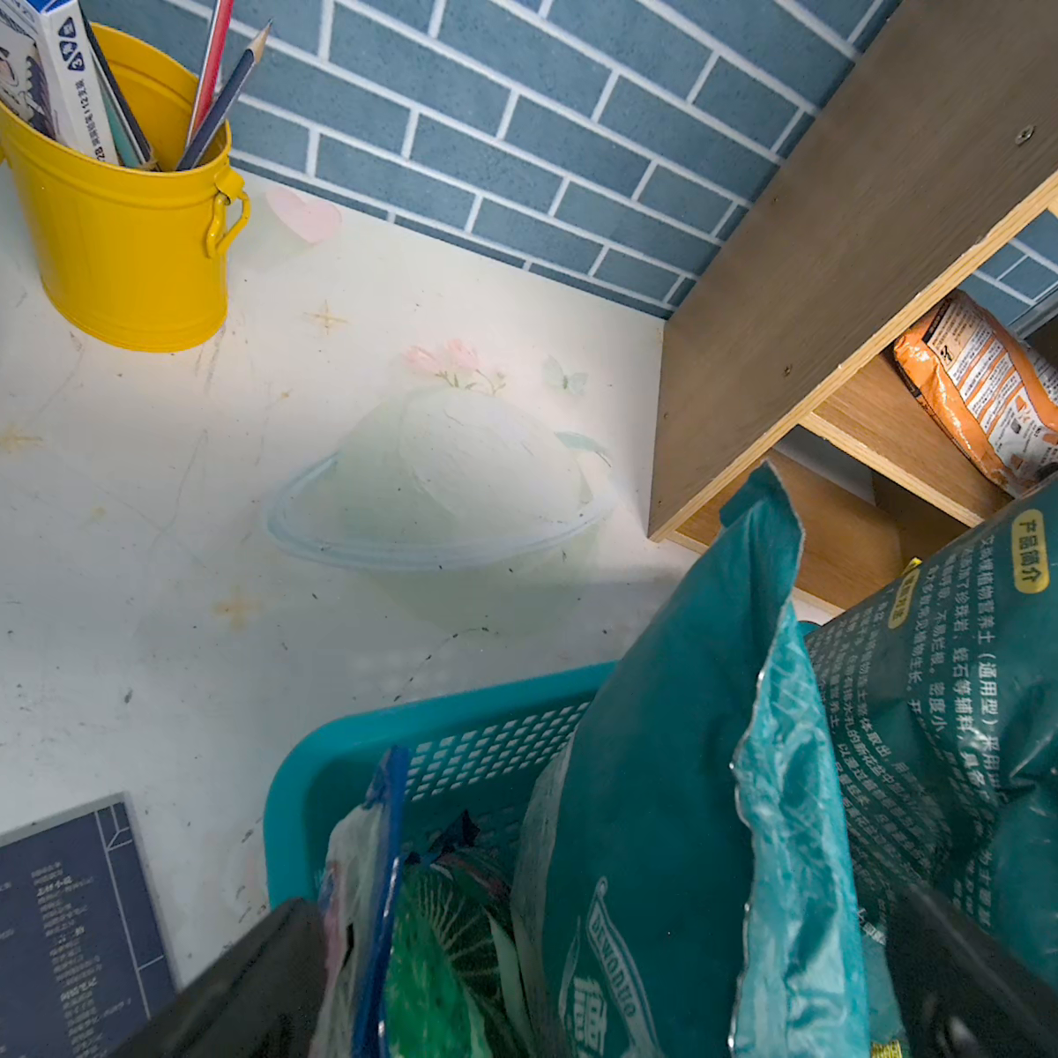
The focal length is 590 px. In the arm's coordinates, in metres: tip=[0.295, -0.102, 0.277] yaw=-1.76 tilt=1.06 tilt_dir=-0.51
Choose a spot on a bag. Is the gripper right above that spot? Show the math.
Bag: at (1030, 677)
Where the gripper would land: (345, 913)
Gap right in the picture ≈ 0.141 m
Gap up in the picture ≈ 0.057 m
Picture right, in the arm's axes = (cos(yaw), sin(yaw)) = (cos(-1.76), sin(-1.76)) = (-0.188, -0.982)
Picture up, in the arm's axes = (-sin(yaw), cos(yaw)) = (0.982, -0.188)
Move = gap right × picture right + gap up × picture up = 0.141 × (-0.188, -0.982) + 0.057 × (0.982, -0.188) = (0.029, -0.149) m
New position = tip + move = (0.295, -0.102) + (0.029, -0.149) = (0.324, -0.251) m
Distance to move = √(0.029² + (-0.149)²) = 0.152 m
Lined up (within 0.02 m)? 0.152 ≥ 0.02, so no
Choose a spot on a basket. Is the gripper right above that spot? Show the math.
Basket: at (483, 740)
Where the gripper would land: (345, 913)
Gap right in the picture ≈ 0.036 m
Gap up in the picture ≈ 0.067 m
Picture right, in the arm's axes = (cos(yaw), sin(yaw)) = (cos(-1.76), sin(-1.76)) = (-0.188, -0.982)
Picture up, in the arm's axes = (-sin(yaw), cos(yaw)) = (0.982, -0.188)
Move = gap right × picture right + gap up × picture up = 0.036 × (-0.188, -0.982) + 0.067 × (0.982, -0.188) = (0.059, -0.048) m
New position = tip + move = (0.295, -0.102) + (0.059, -0.048) = (0.354, -0.150) m
Distance to move = √(0.059² + (-0.048)²) = 0.076 m
Lined up (within 0.02 m)? 0.076 ≥ 0.02, so no
